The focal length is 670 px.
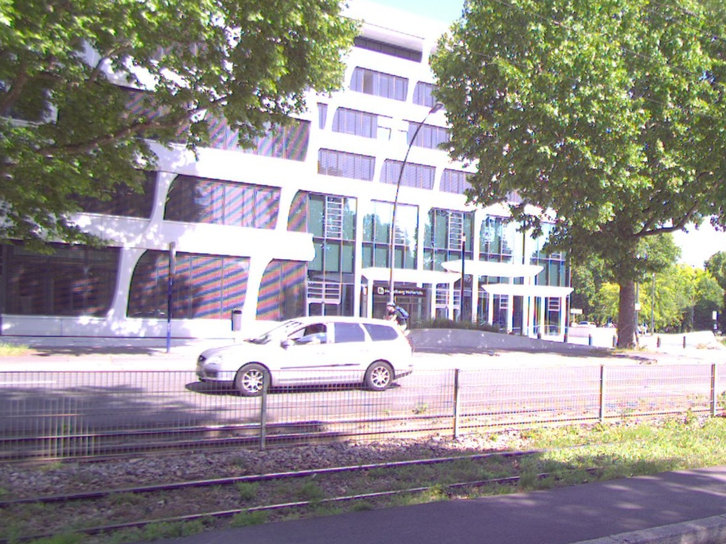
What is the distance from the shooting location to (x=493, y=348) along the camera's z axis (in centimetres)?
2599

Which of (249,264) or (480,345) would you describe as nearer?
(480,345)

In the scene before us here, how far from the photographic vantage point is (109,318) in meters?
32.1

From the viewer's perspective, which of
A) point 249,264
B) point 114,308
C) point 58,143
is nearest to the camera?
point 58,143

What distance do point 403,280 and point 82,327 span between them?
96.5 feet

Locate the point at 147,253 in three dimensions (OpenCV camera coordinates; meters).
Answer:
(-9.87, -0.74, 33.23)

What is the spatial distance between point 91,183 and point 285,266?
545 inches

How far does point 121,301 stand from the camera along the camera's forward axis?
32.3 metres

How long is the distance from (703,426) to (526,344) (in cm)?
2120

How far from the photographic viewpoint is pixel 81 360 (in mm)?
18804

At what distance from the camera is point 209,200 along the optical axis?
112ft

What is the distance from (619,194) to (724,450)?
20.3 metres

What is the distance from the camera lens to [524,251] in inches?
2503

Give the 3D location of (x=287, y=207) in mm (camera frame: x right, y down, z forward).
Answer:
(-3780, -3143, 35812)

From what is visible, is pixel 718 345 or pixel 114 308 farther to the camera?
pixel 718 345

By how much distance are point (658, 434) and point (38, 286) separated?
95.8ft

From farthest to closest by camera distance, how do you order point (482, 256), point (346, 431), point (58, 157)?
point (482, 256), point (58, 157), point (346, 431)

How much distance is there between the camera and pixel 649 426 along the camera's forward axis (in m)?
8.92

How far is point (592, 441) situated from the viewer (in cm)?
782

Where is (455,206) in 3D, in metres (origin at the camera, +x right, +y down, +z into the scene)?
(8.56, -5.74, 61.30)

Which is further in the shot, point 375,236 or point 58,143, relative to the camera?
point 375,236

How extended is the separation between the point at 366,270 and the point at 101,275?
20267 mm

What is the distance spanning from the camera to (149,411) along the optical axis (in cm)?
1014
